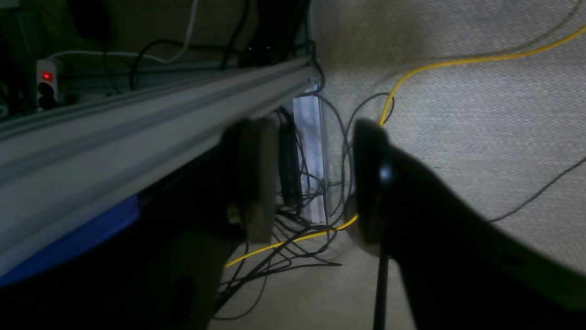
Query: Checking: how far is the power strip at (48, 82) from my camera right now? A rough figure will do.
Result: 90cm
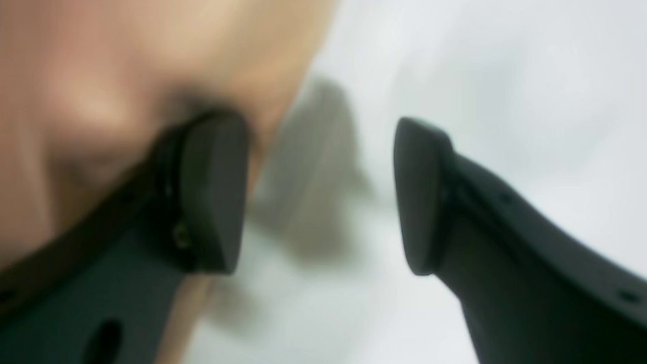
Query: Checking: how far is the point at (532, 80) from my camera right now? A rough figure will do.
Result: 14cm
